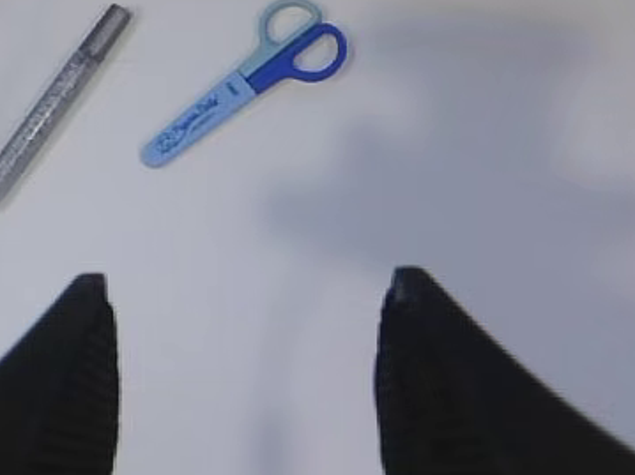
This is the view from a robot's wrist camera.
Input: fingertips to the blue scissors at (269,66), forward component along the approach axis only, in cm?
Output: Roughly 32.1 centimeters.
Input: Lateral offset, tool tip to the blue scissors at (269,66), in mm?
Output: 20 millimeters to the right.
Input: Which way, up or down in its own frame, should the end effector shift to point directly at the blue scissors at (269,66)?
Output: Down.
